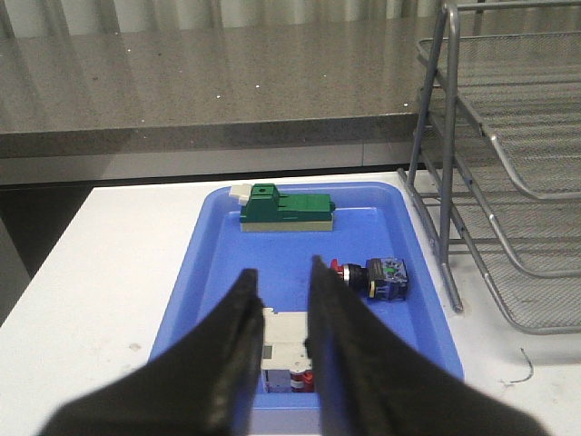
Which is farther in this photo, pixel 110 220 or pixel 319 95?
pixel 319 95

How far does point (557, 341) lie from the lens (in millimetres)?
409

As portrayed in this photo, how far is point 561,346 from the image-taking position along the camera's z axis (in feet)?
1.327

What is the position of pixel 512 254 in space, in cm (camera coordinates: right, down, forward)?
(17.3, 4.4, 35.0)

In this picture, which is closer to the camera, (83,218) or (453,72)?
(453,72)

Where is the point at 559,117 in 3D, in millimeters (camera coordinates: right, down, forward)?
(272, -81, 455)

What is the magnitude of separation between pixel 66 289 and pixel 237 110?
336 millimetres

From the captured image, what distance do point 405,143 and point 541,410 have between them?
0.393 meters

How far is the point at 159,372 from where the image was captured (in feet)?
0.229

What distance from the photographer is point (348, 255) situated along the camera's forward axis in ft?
1.711

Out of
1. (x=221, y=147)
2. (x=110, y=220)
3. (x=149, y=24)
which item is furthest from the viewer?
(x=149, y=24)

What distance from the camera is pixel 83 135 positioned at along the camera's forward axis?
64.5 cm

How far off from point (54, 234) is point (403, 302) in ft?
1.909

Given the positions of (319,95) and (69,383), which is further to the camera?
(319,95)

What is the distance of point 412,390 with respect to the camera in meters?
0.066

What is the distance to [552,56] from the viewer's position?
0.596 m

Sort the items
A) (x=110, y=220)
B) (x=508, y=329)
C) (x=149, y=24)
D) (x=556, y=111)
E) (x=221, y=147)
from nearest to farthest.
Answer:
(x=508, y=329)
(x=556, y=111)
(x=110, y=220)
(x=221, y=147)
(x=149, y=24)

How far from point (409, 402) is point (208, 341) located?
0.037 meters

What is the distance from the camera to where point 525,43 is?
59.5 cm

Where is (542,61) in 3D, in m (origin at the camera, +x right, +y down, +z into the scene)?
(0.334, -0.181, 0.597)

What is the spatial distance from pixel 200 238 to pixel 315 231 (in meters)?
0.143

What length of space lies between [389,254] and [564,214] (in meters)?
0.224

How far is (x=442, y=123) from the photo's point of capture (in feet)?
1.656
